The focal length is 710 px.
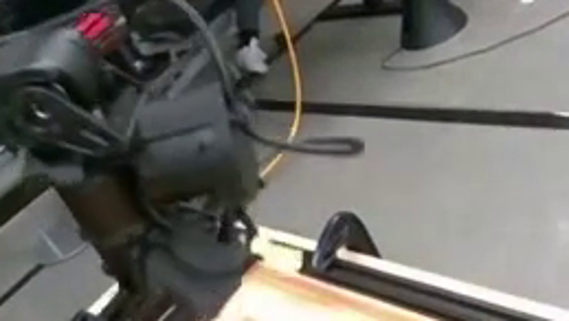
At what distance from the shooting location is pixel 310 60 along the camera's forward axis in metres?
3.64

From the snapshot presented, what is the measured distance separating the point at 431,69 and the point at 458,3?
52.3cm

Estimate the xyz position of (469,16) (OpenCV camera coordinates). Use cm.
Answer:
(74.4, -58.6, 326.2)

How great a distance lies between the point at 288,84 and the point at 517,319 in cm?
298.4

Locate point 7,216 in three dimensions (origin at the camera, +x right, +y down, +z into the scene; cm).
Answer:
(-40.7, 7.9, 100.0)

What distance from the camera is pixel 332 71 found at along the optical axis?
11.235ft

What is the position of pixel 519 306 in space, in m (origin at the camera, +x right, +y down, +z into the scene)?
(0.181, 0.117, 0.592)

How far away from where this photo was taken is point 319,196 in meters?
2.63

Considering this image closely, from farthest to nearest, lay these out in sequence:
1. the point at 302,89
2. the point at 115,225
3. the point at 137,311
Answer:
1. the point at 302,89
2. the point at 137,311
3. the point at 115,225

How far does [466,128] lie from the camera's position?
257.4 cm

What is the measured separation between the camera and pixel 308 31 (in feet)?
12.95

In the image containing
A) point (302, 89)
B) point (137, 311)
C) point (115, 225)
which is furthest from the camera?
point (302, 89)

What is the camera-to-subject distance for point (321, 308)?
70.1cm

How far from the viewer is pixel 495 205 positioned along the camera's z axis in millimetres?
2188

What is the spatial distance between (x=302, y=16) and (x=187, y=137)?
12.086 feet

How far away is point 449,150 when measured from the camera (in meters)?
2.52

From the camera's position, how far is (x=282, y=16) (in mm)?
4079

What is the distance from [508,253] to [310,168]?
3.214 feet

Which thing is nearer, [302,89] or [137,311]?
[137,311]

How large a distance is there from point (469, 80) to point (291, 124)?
738 millimetres

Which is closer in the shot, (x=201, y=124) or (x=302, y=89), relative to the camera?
(x=201, y=124)

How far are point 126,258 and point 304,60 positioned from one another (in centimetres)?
325.2
